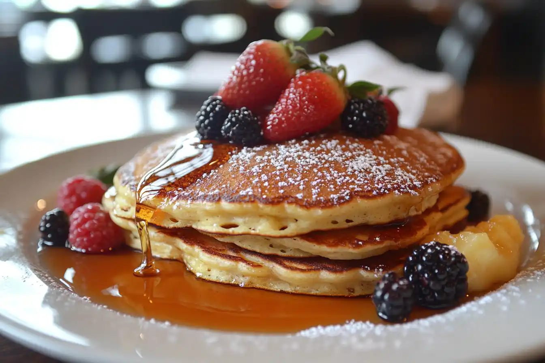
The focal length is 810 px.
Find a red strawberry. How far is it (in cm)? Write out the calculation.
Pixel: (264, 72)
Edges: (224, 103), (322, 26)
Size in pixels = √((322 - 224)² + (103 - 26)²) = 125 px
Physical size ≈ 4.7 cm
Depth = focal length × physical size / size in pixels = 810 × 4.7 / 125 = 30.5 cm
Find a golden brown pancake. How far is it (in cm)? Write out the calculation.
Pixel: (290, 183)
Edges: (119, 191), (462, 169)
Size in pixels = √((462 - 119)² + (191 - 169)²) = 344 px
Physical size ≈ 11.9 cm
Depth = focal length × physical size / size in pixels = 810 × 11.9 / 344 = 28.0 cm
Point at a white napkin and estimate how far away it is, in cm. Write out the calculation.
Pixel: (361, 66)
Edges: (187, 62), (462, 92)
Size in pixels = √((462 - 187)² + (92 - 62)²) = 277 px
Physical size ≈ 18.8 cm
Depth = focal length × physical size / size in pixels = 810 × 18.8 / 277 = 55.0 cm
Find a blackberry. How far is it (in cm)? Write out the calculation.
Pixel: (437, 275)
Edges: (424, 244), (450, 306)
Size in pixels = √((450 - 424)² + (306 - 244)²) = 67 px
Physical size ≈ 2.1 cm
Depth = focal length × physical size / size in pixels = 810 × 2.1 / 67 = 25.4 cm
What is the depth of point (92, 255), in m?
0.301
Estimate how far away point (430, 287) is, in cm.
25.4
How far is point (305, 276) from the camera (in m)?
0.268
